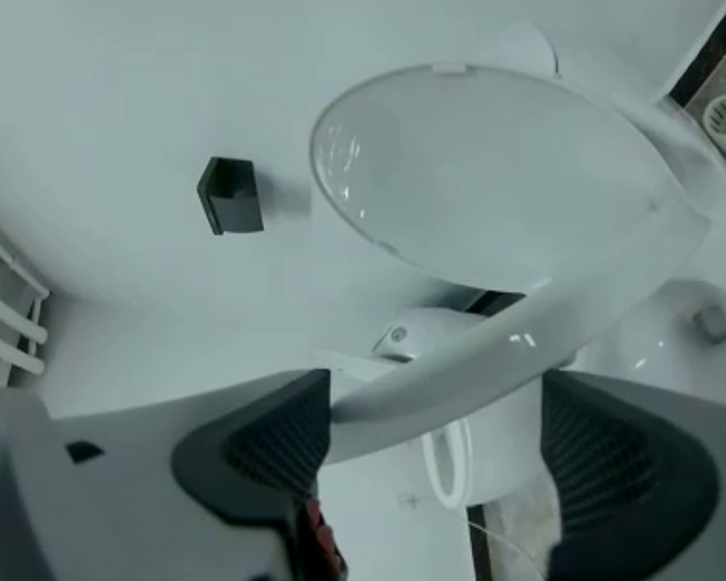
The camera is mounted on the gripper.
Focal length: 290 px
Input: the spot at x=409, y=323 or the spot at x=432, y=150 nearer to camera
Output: spot at x=432, y=150
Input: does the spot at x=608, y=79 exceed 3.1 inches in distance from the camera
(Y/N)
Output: Y
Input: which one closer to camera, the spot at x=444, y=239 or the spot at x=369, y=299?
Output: spot at x=444, y=239
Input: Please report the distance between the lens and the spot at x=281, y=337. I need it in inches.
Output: 64.6
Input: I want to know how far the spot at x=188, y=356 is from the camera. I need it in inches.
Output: 60.1
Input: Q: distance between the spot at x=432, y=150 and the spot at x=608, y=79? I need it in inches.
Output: 7.9
